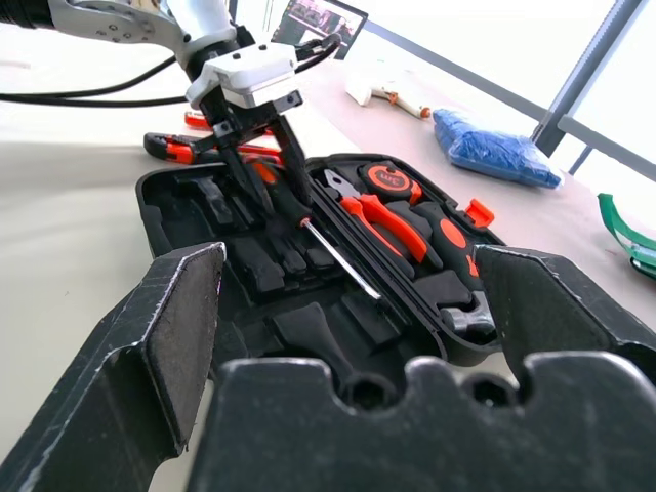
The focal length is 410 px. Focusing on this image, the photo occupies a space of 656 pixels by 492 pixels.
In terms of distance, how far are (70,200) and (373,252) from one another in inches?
9.51

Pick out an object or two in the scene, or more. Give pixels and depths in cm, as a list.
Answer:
- screwdriver (326, 243): 31.6 cm

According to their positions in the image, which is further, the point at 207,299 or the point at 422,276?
the point at 422,276

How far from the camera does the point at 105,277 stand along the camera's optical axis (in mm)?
269

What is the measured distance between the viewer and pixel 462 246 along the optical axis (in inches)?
14.00

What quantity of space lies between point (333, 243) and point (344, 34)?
0.890m

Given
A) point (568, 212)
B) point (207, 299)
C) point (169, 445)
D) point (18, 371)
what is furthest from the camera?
point (568, 212)

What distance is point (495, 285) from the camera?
0.091 metres

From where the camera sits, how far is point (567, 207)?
23.72 inches

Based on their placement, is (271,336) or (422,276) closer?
(271,336)

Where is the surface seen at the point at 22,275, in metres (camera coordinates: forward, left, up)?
(0.252, 0.190, -0.019)

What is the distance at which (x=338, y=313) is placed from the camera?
0.278 m

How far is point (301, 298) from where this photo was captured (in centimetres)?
28.4

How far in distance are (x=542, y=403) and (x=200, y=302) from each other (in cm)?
6.2

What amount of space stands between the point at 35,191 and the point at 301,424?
35.4cm

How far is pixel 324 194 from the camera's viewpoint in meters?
0.362

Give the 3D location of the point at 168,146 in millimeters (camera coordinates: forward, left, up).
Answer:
(379, 146, 94)

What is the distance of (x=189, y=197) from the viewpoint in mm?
336
